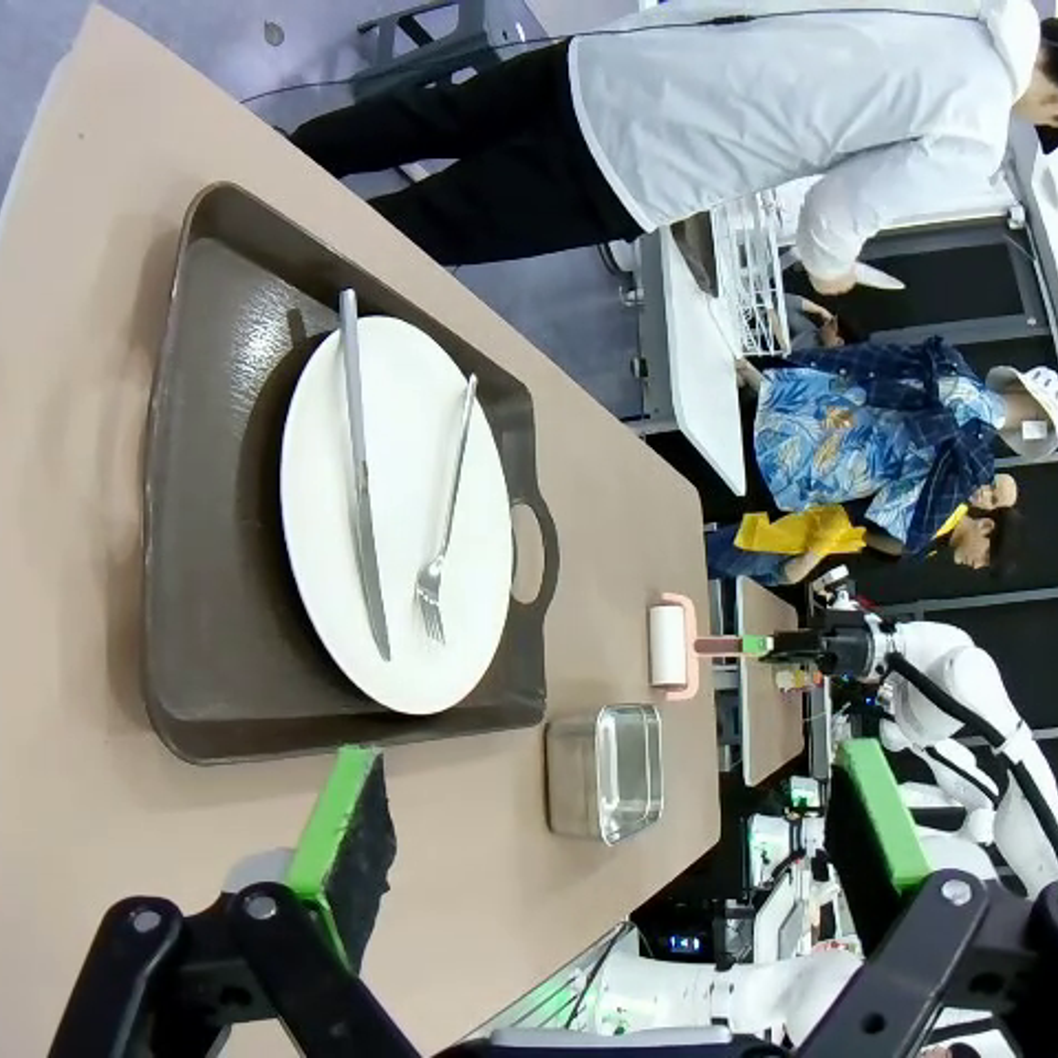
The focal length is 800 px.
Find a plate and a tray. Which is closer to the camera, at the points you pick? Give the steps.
Plate: at (413, 384), depth ≈ 52.6 cm
Tray: at (241, 682), depth ≈ 37.4 cm
Compare the depths: 37.4 < 52.6
Closer: tray
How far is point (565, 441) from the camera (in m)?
0.815
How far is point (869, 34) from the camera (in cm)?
87.9
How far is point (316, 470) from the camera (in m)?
0.425
